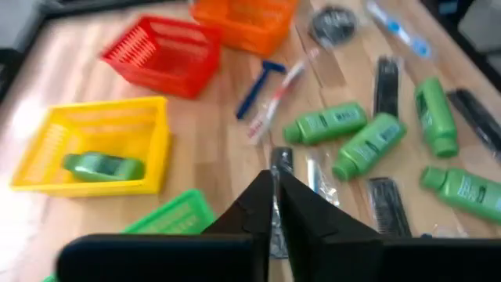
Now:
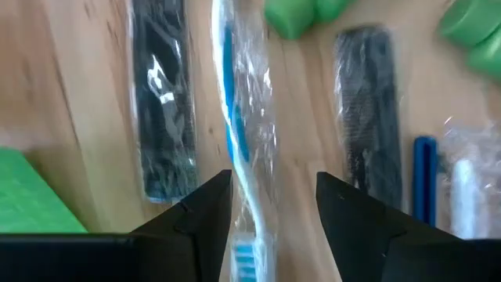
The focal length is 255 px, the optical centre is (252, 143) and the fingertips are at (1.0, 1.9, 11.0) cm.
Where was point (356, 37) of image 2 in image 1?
[378, 181]
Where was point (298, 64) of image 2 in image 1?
[349, 191]
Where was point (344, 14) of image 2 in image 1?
[371, 171]
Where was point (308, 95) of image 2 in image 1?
[355, 206]
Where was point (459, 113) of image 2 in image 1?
[441, 222]
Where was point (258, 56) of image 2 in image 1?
[328, 182]
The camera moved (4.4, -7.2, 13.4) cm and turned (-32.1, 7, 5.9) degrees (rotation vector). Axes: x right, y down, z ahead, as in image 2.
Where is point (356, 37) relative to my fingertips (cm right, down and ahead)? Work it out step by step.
Match in image 1: (378, 181)
Lens distortion: small
Without the rotation = (378, 181) rotated by (32.1, -7, -5.9) degrees = (346, 21)
Parallax in y = 21 - 37 = -16 px
Pixels from centre = 21 - 143 = -122 px
Depth = (focal length * move down - pixels from centre * move ahead) / parallax = (255 * (-7.2) - (-122) * 13.4) / (-16) = (-1836 - (-1634.8)) / (-16) = -201.2 / (-16) = 12.6 cm
Right of the camera = (x - centre x) * depth / focal length = (356 - 252) * 12.6 / 255 = 5.1 cm
Down from the camera = (y - centre y) * depth / focal length = (37 - 143) * 12.6 / 255 = -5.2 cm
From the fingertips = (right, down, depth) - fingertips = (5.1, -5.2, 12.6) - (1.0, 1.9, 11.0) = (4.1, -7.1, 1.6) cm
Between the fingers? no
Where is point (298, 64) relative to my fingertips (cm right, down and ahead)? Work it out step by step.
Match in image 1: (349, 191)
Lens distortion: small
Without the rotation = (349, 191) rotated by (32.1, -7, -5.9) degrees = (316, 35)
Parallax in y = 35 - 64 = -29 px
Pixels from centre = 35 - 143 = -108 px
Depth = (focal length * move down - pixels from centre * move ahead) / parallax = (255 * (-7.2) - (-108) * 13.4) / (-29) = (-1836 - (-1447.2)) / (-29) = -388.8 / (-29) = 13.4 cm
Right of the camera = (x - centre x) * depth / focal length = (298 - 252) * 13.4 / 255 = 2.4 cm
Down from the camera = (y - centre y) * depth / focal length = (64 - 143) * 13.4 / 255 = -4.2 cm
From the fingertips = (right, down, depth) - fingertips = (2.4, -4.2, 13.4) - (1.0, 1.9, 11.0) = (1.4, -6.1, 2.4) cm
Between the fingers? no
